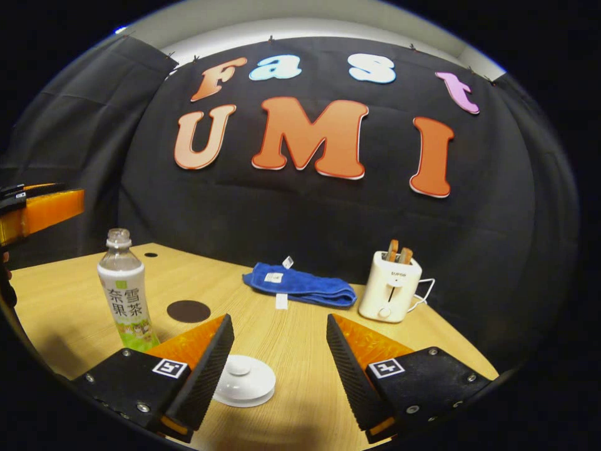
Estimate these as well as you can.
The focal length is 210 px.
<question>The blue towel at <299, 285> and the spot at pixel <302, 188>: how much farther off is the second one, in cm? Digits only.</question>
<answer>9.3</answer>
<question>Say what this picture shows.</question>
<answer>A two-fingered gripper reaches over a wooden table holding a bottle, a white lid, a blue cloth and a small appliance, with large letters on a black curtain behind.</answer>
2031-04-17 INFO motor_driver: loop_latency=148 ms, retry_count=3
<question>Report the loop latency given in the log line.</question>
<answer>148 ms</answer>
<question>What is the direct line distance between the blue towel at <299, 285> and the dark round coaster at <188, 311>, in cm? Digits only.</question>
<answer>30.1</answer>
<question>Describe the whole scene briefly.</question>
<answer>A fisheye view shows a light wood table with a labelled drink bottle on the left, a folded blue towel near the back and a white toaster on the right. Black and orange gripper fingers reach in from the bottom, on either side of a round white lid. Behind the table, a black curtain carries colourful letters spelling "Fast UMI".</answer>
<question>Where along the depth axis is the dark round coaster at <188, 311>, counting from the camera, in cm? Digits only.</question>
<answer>33.3</answer>
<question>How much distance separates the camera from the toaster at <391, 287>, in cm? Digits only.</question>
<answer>38.5</answer>
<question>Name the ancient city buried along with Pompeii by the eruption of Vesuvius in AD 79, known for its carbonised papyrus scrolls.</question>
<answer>Herculaneum</answer>
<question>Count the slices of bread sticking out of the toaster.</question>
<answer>Two slices</answer>
